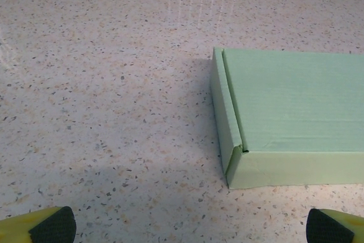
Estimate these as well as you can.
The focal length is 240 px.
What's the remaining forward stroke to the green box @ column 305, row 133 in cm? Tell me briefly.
That'd be 7.4 cm.

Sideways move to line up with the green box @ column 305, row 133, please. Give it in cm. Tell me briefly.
Just about 7.5 cm to the right.

